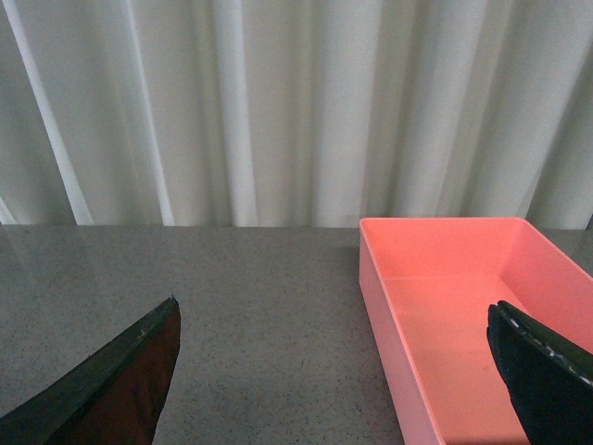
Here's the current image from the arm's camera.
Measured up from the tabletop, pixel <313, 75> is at 26 cm.
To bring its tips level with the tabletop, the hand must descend 28 cm.
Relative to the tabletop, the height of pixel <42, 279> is 0 cm.
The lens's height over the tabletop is 36 cm.
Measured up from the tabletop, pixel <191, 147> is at 15 cm.
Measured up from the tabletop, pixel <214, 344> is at 0 cm.
